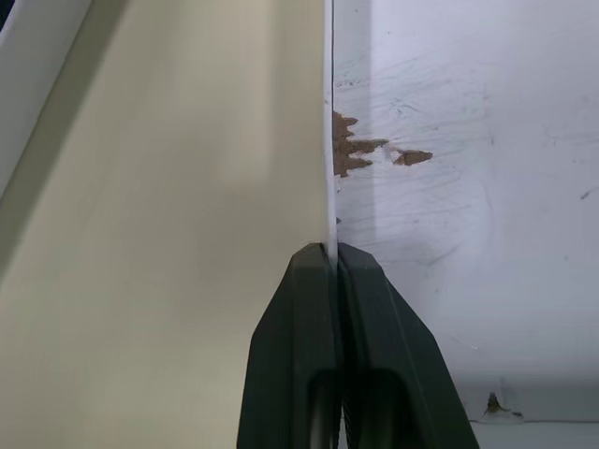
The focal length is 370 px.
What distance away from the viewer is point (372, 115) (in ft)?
0.350

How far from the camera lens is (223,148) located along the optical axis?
0.401ft

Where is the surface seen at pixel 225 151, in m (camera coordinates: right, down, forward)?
(-0.023, -0.024, 0.122)

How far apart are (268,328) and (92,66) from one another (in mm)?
117

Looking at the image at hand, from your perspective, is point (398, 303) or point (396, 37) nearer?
point (398, 303)

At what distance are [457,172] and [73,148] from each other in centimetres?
12.6

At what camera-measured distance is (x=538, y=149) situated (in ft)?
0.340

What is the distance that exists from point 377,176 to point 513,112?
4.3 centimetres

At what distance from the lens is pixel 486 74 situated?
0.109 m

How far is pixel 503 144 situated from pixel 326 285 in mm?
72

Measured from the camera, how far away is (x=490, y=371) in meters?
0.098

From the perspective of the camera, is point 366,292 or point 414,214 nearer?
point 366,292

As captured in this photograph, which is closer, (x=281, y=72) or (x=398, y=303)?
(x=398, y=303)

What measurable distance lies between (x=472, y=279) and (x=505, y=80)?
0.193 feet

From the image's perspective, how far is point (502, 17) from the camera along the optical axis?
113 millimetres

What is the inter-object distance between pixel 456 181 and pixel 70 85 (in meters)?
0.132

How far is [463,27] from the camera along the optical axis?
0.114 meters

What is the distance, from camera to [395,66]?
0.374 ft

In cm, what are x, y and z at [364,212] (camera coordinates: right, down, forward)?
(2.0, -0.3, 10.5)

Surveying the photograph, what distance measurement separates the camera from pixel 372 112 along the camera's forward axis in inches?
4.21

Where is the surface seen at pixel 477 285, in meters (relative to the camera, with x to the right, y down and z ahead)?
(0.051, 0.017, 0.102)
